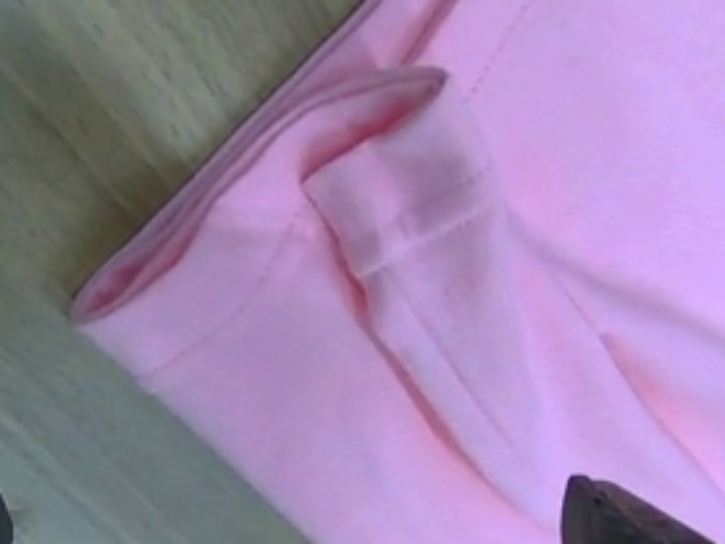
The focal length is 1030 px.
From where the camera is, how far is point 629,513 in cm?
12.4

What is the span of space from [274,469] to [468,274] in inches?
2.45

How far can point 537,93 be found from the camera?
0.236 metres

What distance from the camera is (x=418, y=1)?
217mm

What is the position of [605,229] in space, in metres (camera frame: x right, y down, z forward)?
(0.059, -0.010, 0.256)

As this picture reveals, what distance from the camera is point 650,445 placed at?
0.279 m

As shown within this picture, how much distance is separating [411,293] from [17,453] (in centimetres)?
8.7

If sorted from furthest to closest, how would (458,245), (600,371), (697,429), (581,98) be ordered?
(697,429) → (600,371) → (581,98) → (458,245)

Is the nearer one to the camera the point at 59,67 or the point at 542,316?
the point at 59,67

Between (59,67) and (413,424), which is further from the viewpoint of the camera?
(413,424)

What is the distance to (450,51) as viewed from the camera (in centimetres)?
22.2

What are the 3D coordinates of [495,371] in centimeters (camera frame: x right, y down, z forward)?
(2.9, 2.2, 22.9)

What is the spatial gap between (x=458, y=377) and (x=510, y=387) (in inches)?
0.67

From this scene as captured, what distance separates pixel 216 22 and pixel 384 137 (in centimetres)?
3.9

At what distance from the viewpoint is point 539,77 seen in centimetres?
23.5

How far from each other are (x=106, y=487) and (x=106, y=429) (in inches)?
0.54

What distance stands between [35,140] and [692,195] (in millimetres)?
161

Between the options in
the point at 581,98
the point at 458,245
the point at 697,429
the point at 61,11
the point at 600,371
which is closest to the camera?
the point at 61,11

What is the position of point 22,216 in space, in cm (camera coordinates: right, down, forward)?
(-6.4, -1.0, 19.4)

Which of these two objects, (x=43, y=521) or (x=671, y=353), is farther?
(x=671, y=353)

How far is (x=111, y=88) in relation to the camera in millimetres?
195

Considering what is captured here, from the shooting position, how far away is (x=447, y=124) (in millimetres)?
197

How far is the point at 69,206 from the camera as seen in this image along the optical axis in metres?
0.198
